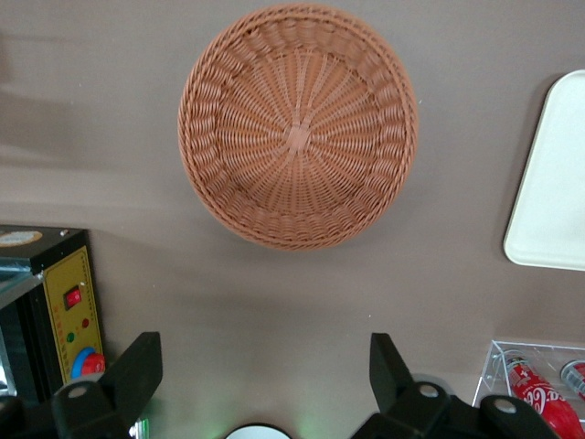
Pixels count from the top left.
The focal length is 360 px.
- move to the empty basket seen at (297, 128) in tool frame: Right: 17 millimeters; up: 126 millimeters; forward: 331 millimeters
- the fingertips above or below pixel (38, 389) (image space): Above
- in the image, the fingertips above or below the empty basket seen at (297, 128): Below
